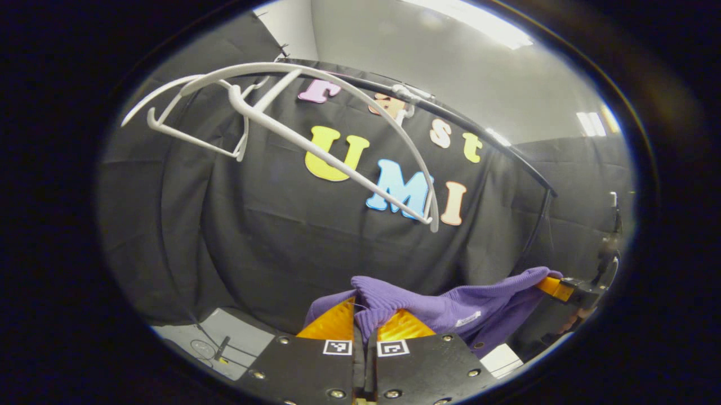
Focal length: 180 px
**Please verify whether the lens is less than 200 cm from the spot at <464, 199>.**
yes

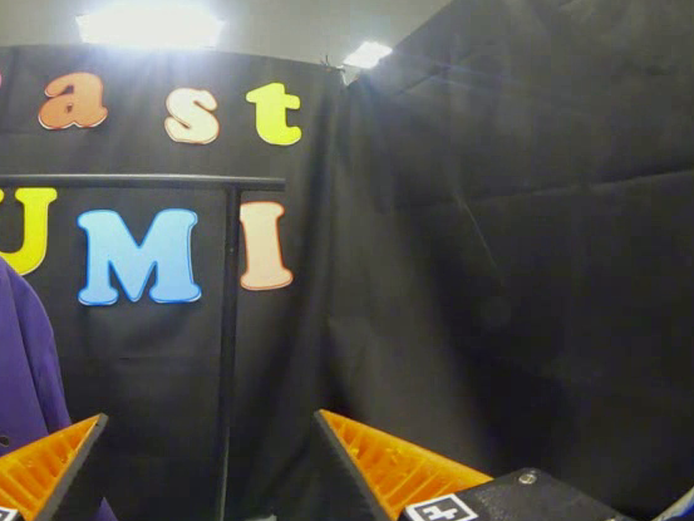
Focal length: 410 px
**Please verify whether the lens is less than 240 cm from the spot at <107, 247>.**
yes

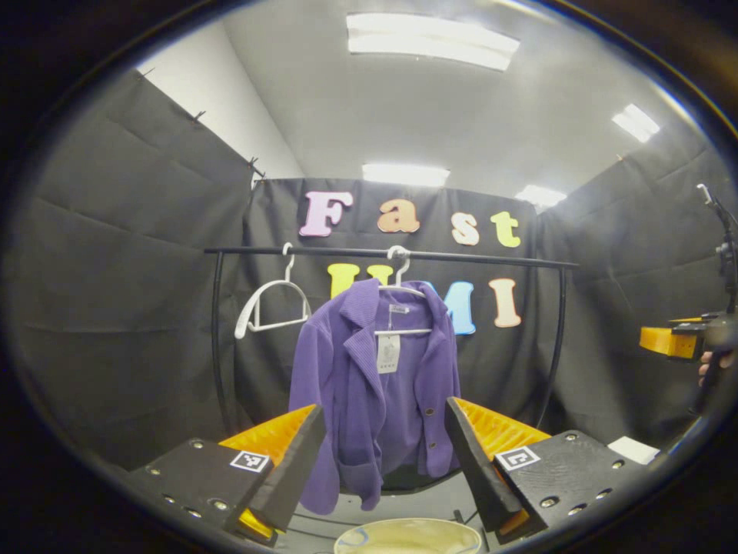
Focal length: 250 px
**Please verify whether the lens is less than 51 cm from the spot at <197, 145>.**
no

